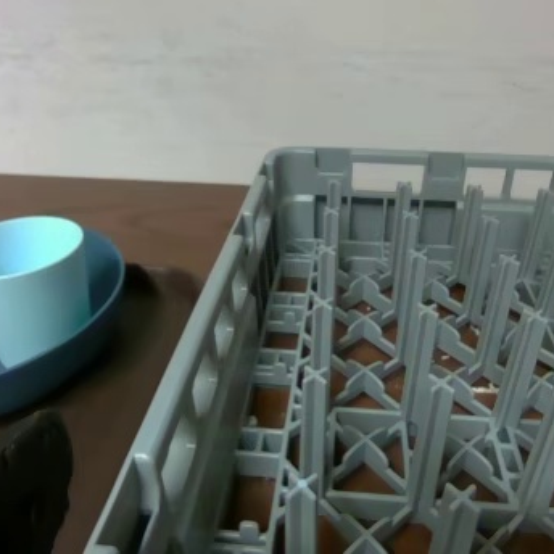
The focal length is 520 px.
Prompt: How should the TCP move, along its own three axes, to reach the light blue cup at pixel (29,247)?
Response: left by 18.4 centimetres; down by 6.0 centimetres; forward by 23.7 centimetres

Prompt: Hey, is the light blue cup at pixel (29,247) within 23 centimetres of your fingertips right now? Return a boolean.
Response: false

